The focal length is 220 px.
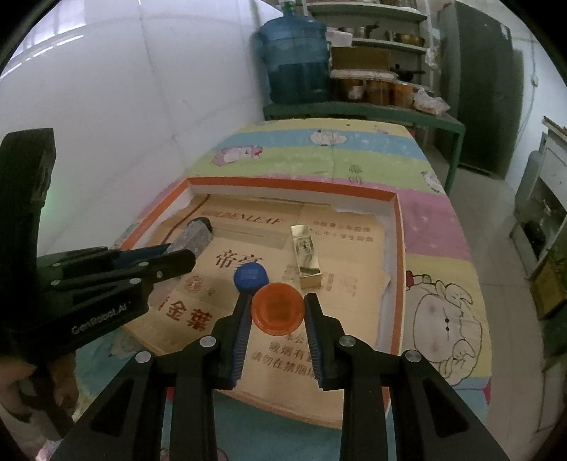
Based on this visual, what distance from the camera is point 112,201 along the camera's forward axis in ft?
0.925

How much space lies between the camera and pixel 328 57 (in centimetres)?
61.0

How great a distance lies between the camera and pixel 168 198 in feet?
0.935

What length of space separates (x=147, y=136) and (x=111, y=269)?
0.320 metres

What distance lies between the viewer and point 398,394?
0.174 feet

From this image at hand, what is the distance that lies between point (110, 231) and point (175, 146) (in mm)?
227

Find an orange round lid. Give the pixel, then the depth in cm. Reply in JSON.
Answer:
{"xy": [277, 307], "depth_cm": 11.7}

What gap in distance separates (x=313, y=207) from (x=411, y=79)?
1.912 m

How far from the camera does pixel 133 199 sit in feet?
1.064

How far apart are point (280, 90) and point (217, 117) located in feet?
1.265

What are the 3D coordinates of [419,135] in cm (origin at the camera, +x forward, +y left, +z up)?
(150.5, -125.6, 95.9)

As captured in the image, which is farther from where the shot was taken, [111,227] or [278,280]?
[111,227]

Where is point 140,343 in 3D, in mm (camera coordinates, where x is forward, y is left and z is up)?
(163, 133, -97)

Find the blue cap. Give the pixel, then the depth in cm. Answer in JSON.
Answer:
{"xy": [250, 278], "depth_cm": 18.3}

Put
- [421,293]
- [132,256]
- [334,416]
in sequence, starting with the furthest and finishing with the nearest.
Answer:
[421,293]
[132,256]
[334,416]

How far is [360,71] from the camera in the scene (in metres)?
0.610

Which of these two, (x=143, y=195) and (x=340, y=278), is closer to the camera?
(x=340, y=278)

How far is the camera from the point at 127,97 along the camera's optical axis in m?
0.249

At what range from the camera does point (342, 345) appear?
0.233 feet
